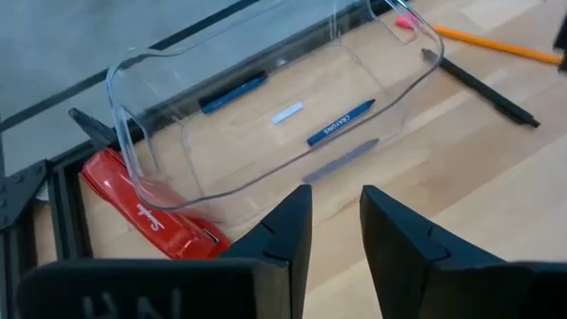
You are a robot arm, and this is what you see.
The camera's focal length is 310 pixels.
Which way, left or right, should a helper shove the blue crayon at (x=358, y=110), as seen by the camera, so the gap between it and the gripper shrinks?
[A] right
[B] left
=> [B] left
With a gradient filter shading the upper part of the frame, which of the red stapler at (x=186, y=237) or the blue crayon at (x=358, y=110) receives heavier shading?
[A] the blue crayon
[B] the red stapler
=> [A] the blue crayon
Which side of the frame should the arm head for if it wants to avoid the orange pencil at (x=466, y=37): right or left?
[A] right
[B] left
=> [B] left
When packing items in order from the camera's right side to its left side, would the gripper be packed after the blue crayon at (x=358, y=110)?
[A] no
[B] yes
=> [B] yes
Compared with the orange pencil at (x=466, y=37), which side edge of the frame is the pen at (x=235, y=91) farther from, left or right?
[A] left
[B] right
=> [B] right
